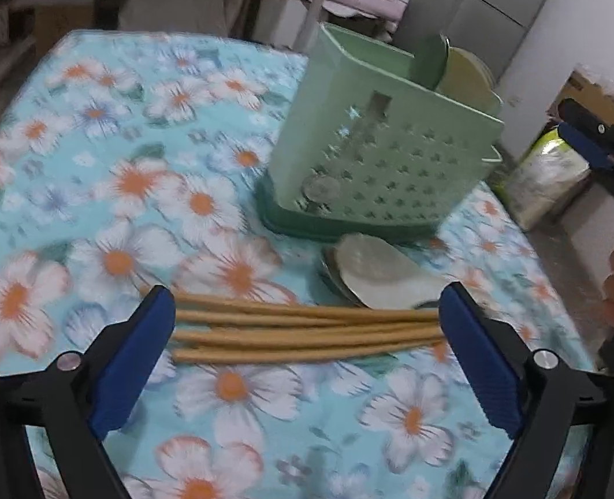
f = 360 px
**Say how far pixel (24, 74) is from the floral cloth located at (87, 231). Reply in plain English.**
Straight-line distance, pixel (24, 74) to the floral cloth located at (87, 231): 136.2 cm.

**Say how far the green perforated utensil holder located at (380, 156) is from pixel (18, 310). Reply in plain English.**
Straight-line distance, the green perforated utensil holder located at (380, 156) to pixel (18, 310): 24.0 cm.

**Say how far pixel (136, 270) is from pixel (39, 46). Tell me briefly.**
Straight-line distance, pixel (136, 270) to pixel (39, 46): 125.4 cm.

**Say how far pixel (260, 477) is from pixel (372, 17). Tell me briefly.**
Straight-line distance, pixel (260, 477) to pixel (372, 17): 216.8 cm.

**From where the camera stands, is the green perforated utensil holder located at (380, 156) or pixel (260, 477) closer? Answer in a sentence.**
Out of the green perforated utensil holder located at (380, 156) and pixel (260, 477), closest to the camera is pixel (260, 477).

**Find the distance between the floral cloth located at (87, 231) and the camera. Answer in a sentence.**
From where the picture was taken, the floral cloth located at (87, 231) is about 19.5 cm away.

